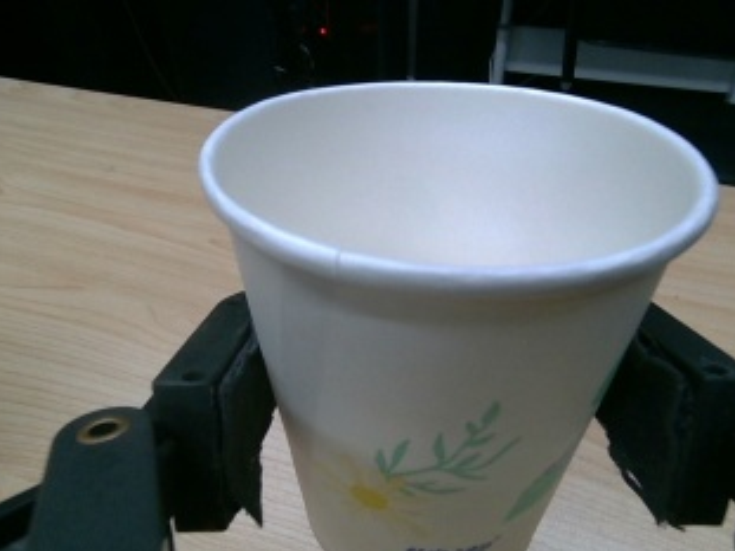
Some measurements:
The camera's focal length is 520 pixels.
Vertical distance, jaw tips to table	105 millimetres
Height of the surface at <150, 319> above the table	0 millimetres
